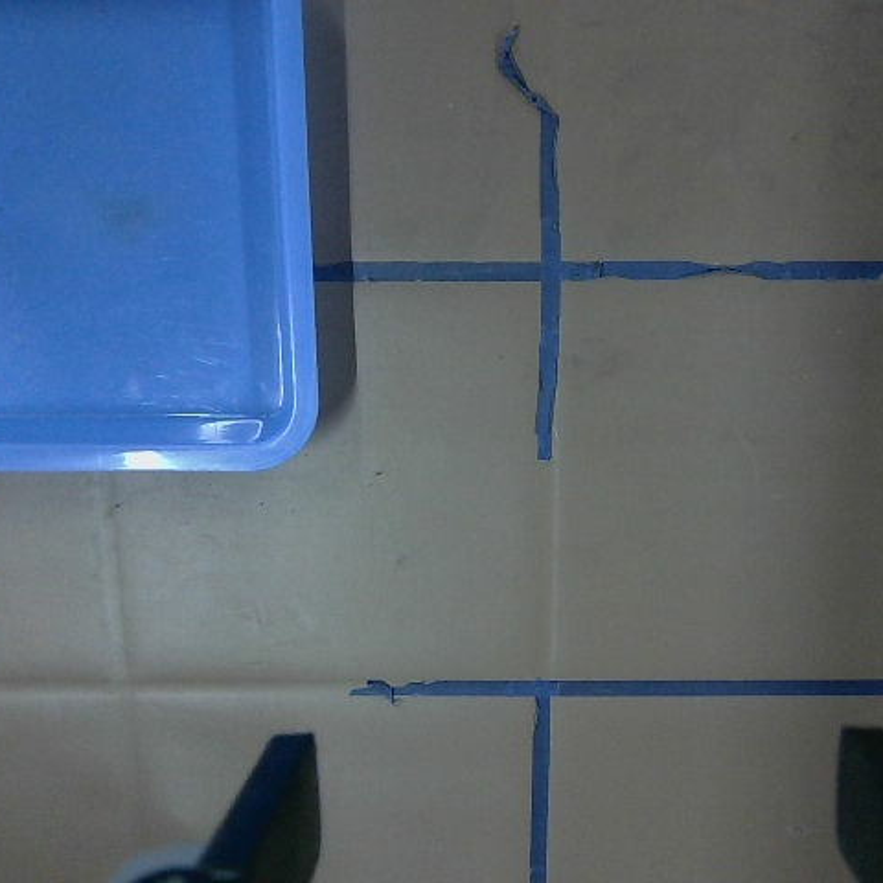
[INFO] the blue tray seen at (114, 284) approach depth from the fingertips (cm): 30
[INFO] the blue tray horizontal offset from tool tip (cm; use signs: + is right): -22
